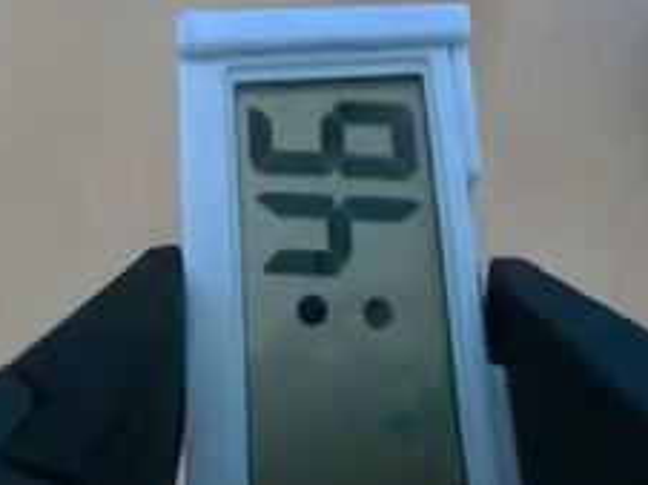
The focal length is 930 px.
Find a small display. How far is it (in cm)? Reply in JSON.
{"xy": [351, 394], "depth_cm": 9.5}
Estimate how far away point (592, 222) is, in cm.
21.1
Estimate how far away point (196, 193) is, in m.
0.102
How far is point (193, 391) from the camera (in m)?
0.094
